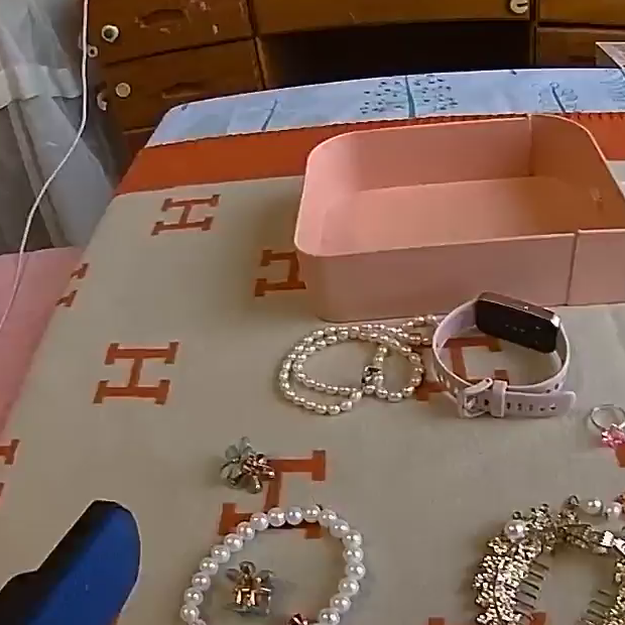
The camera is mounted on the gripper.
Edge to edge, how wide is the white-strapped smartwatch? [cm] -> 6.8cm.
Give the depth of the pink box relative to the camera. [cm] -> 39.0cm.
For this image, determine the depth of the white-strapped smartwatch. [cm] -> 29.9cm.
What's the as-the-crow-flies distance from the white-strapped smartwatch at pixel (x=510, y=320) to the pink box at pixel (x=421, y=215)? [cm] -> 12.0cm.
